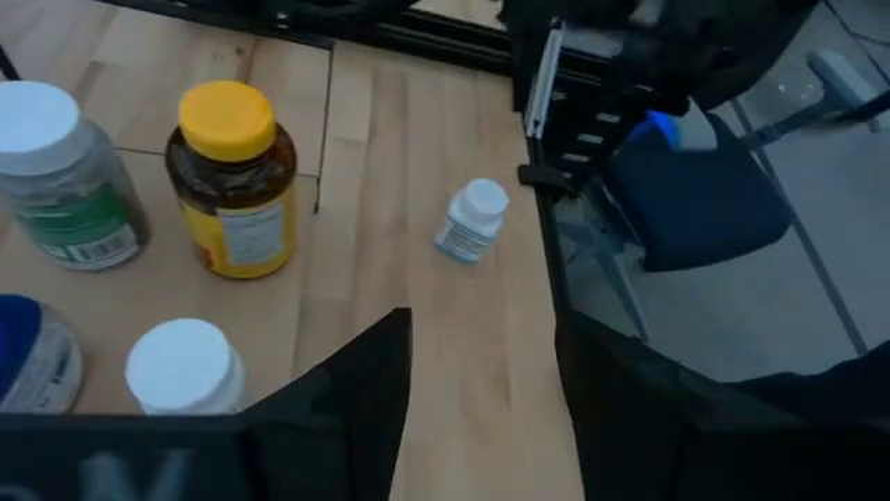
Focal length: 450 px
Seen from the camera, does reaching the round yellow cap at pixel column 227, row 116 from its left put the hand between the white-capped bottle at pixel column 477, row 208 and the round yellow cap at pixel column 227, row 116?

no

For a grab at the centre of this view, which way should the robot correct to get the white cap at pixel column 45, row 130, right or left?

left

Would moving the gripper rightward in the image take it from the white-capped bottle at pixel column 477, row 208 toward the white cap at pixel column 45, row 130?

no

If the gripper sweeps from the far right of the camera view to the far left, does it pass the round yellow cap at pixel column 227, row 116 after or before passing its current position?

after

